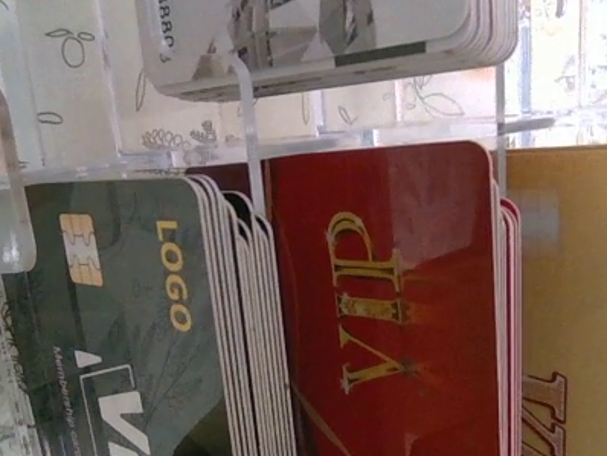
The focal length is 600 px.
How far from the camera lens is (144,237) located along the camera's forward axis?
7.9cm

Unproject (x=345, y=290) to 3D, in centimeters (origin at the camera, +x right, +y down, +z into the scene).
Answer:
(0.6, 1.0, 9.0)

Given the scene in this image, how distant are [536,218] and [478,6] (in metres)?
0.036

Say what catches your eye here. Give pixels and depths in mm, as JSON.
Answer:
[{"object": "credit cards", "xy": [389, 301], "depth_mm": 86}]

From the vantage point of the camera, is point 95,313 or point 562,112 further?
point 562,112

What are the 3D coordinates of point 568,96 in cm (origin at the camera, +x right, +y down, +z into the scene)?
(11.0, -5.4, 25.7)

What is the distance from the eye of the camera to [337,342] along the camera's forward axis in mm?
93

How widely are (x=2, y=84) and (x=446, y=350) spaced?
8.9cm

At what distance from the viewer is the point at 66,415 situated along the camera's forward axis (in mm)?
101

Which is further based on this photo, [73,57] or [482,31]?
[73,57]

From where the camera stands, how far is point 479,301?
0.078 meters

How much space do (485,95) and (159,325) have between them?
0.168 metres

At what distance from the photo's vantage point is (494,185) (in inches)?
3.01

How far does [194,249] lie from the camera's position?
74 millimetres

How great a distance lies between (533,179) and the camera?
0.092 meters

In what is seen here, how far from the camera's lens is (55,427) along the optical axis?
0.104m

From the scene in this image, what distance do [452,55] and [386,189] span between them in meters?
0.019

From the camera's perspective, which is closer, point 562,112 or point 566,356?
point 566,356
